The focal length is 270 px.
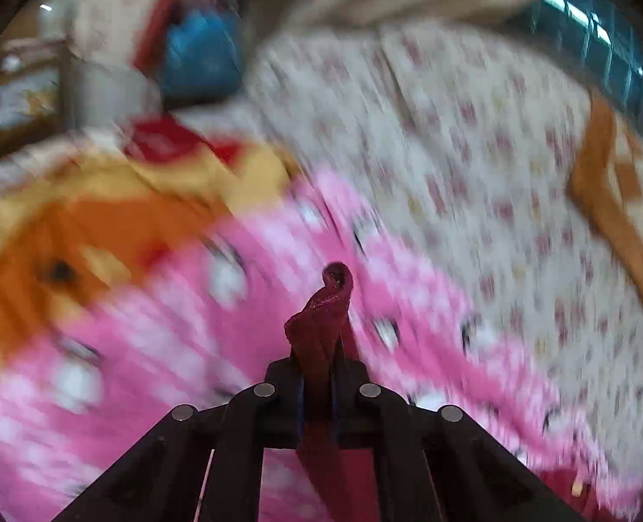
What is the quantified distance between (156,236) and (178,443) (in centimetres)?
16.4

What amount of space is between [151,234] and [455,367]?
0.346 meters

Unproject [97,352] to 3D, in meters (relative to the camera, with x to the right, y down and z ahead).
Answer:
(-0.136, 0.054, 0.110)

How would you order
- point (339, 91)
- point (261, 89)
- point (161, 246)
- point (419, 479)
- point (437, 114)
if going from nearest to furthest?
point (419, 479)
point (161, 246)
point (437, 114)
point (339, 91)
point (261, 89)

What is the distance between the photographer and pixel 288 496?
130mm

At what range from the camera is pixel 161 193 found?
0.193m

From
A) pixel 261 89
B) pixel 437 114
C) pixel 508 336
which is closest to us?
pixel 508 336

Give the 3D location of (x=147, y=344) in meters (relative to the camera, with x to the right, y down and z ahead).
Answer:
(-0.111, 0.052, 0.136)

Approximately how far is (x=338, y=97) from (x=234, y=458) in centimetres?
45.1

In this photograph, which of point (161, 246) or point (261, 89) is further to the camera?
point (261, 89)

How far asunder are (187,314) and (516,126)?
0.451m

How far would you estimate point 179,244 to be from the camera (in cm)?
17.8

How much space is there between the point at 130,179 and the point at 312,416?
0.233m

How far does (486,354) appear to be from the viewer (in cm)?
26.1

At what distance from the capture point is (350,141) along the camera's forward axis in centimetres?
35.8

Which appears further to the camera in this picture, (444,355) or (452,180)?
(452,180)

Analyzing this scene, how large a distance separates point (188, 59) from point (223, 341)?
25.55 inches

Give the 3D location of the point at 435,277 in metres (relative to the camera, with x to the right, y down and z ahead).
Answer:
(0.134, 0.019, 0.291)

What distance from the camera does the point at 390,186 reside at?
337 mm

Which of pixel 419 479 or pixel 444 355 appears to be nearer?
pixel 419 479

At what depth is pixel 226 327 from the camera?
186 millimetres

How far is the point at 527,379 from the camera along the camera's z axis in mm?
231

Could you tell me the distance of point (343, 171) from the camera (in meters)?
0.351
